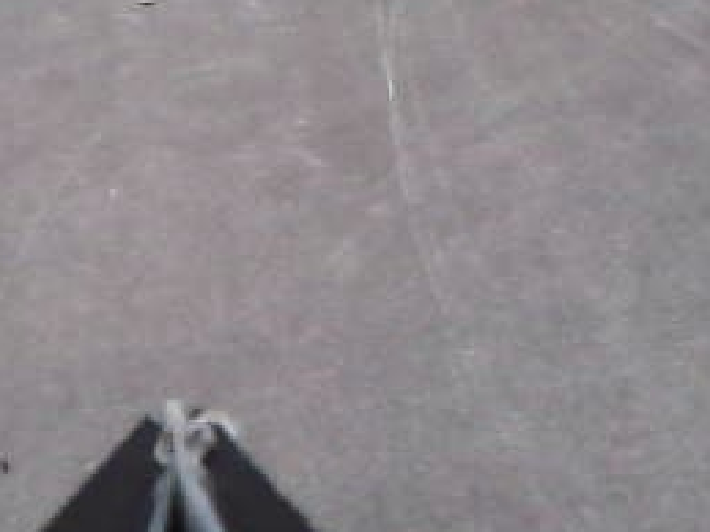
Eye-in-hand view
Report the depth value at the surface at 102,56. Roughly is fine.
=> 45 cm
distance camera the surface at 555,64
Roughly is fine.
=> 44 cm
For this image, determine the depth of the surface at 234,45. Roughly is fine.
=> 45 cm
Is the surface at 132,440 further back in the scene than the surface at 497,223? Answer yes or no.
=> No
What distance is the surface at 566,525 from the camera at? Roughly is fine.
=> 27 cm
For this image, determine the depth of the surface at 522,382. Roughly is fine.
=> 31 cm
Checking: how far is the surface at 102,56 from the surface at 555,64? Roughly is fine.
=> 16 cm
